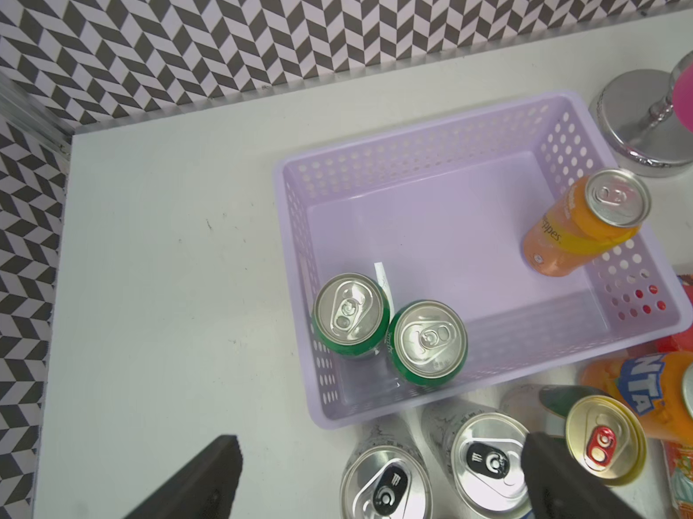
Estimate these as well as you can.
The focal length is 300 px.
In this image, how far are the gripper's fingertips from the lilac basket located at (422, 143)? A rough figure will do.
12in
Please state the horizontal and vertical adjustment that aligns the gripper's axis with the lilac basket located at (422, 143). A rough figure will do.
right 3in, up 2in
